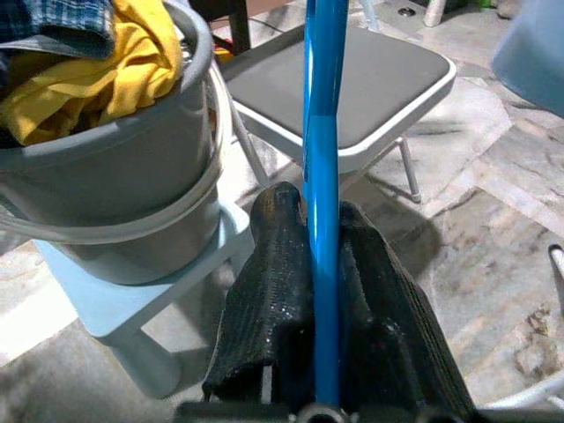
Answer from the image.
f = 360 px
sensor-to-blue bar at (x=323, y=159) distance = 2.9 in.
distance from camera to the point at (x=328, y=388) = 2.4 in.
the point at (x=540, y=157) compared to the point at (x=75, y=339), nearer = The point at (x=75, y=339).
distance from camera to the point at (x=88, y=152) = 11.7 in.
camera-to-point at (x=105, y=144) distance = 11.9 in.
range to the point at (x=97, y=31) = 10.9 in.
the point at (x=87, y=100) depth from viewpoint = 12.0 in.
